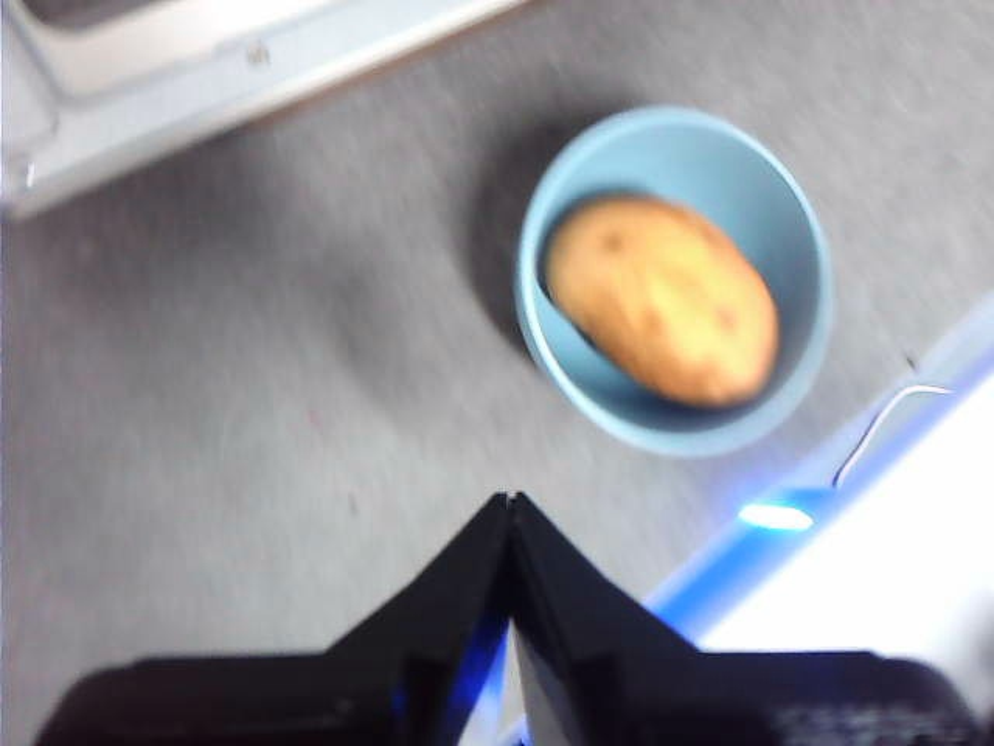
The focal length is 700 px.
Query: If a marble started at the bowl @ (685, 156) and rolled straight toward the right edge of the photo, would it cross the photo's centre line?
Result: No.
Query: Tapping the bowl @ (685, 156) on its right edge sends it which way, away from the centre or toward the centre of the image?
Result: Toward the centre.
